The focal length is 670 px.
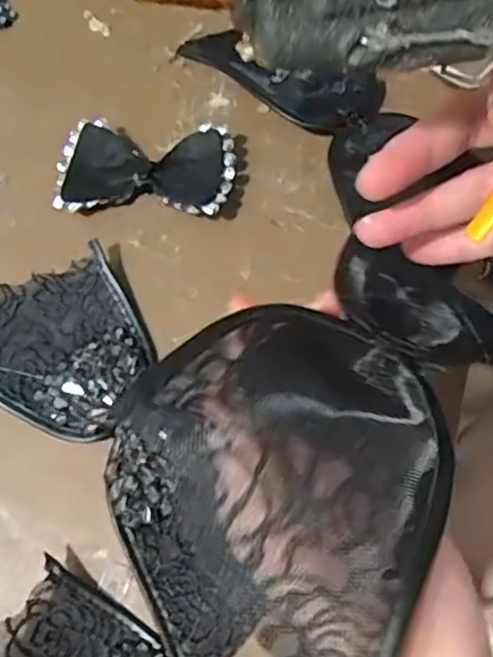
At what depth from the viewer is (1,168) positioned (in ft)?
1.259

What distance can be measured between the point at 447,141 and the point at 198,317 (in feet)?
0.527

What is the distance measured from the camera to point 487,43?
0.549 ft

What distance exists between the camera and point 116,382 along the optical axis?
0.321m

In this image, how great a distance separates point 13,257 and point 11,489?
0.120 meters

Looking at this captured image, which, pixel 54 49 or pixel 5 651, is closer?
pixel 5 651

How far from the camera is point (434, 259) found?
259mm

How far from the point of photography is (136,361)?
328mm

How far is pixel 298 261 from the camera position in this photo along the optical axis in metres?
0.350

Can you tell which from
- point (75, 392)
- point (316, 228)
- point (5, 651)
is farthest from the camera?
point (316, 228)

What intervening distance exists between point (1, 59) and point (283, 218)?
0.210 m

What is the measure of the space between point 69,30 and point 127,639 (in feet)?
1.144

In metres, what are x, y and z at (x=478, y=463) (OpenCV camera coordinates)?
(0.143, 0.083, 0.410)

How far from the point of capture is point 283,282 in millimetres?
346

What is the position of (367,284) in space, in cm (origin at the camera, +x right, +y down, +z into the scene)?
(4.2, -1.5, 23.1)

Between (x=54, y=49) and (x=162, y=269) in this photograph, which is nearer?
(x=162, y=269)

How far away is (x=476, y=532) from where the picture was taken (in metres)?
0.397

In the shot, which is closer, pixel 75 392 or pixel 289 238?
pixel 75 392

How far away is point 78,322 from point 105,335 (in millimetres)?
18

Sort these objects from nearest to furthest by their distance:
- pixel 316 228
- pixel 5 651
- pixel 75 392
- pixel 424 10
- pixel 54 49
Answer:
pixel 424 10 < pixel 5 651 < pixel 75 392 < pixel 316 228 < pixel 54 49

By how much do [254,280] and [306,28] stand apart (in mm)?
194

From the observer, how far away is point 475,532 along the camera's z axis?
0.398 meters

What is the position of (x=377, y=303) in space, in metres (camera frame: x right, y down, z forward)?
(0.045, -0.009, 0.226)
